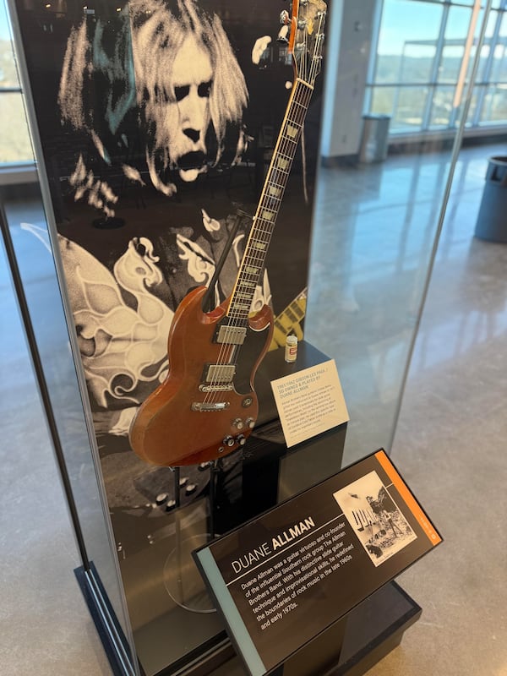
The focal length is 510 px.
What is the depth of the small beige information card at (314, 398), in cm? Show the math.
Edges: (278, 415), (343, 392)
Real size ≈ 15.4 cm
Apparent size = √((343 − 278)² + (415 − 392)²) = 69 px
Depth = focal length × real size / apparent size = 510 × 15.4 / 69 = 113.8 cm
